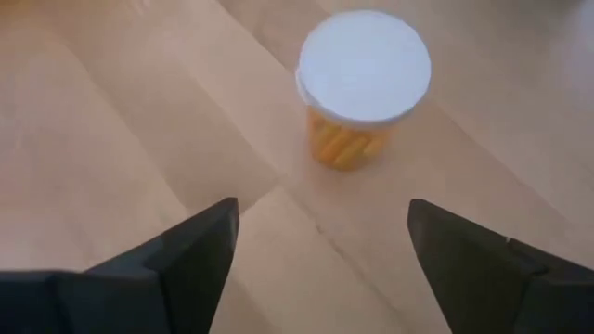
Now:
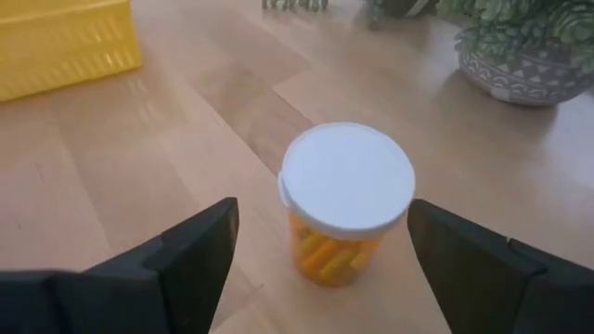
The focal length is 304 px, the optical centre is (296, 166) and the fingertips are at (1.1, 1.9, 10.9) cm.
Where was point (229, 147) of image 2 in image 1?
[239, 42]
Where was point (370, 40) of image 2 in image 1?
out of view
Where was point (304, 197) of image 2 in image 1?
[321, 91]
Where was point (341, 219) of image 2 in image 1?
[355, 111]
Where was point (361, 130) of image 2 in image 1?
[382, 20]
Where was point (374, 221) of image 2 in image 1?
[387, 112]
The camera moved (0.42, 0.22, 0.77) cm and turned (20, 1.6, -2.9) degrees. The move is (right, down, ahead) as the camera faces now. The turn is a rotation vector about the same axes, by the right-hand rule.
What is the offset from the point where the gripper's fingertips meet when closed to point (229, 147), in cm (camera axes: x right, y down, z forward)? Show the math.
Match in image 1: (239, 42)
Lens distortion: small
With the camera's turn undone = (239, 42) rotated by (-20, -1.6, 2.9) degrees = (238, 151)
Parallax in x = 238 - 229 = 9 px, too small to triangulate
Depth by eye ≈ 20.0 cm
Right of the camera = (x - centre x) × depth / focal length = (229 - 296) × 20.0 / 304 = -4.4 cm
Down from the camera = (y - centre y) × depth / focal length = (147 - 166) × 20.0 / 304 = -1.2 cm
From the fingertips = (right, down, depth) - fingertips = (-4.4, -1.2, 20.0) - (1.1, 1.9, 10.9) = (-5.5, -3.1, 9.1) cm
Between the fingers? no
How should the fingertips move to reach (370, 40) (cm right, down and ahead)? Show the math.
Match in image 1: out of view, so can't triangulate
Depth by eye ≈ 29.2 cm
Right of the camera = (x - centre x) × depth / focal length = (370 - 296) × 29.2 / 304 = 7.1 cm
Down from the camera = (y - centre y) × depth / focal length = (40 - 166) × 29.2 / 304 = -12.1 cm
From the fingertips = (right, down, depth) - fingertips = (7.1, -12.1, 29.2) - (1.1, 1.9, 10.9) = (6.0, -14.0, 18.3) cm
Between the fingers? no
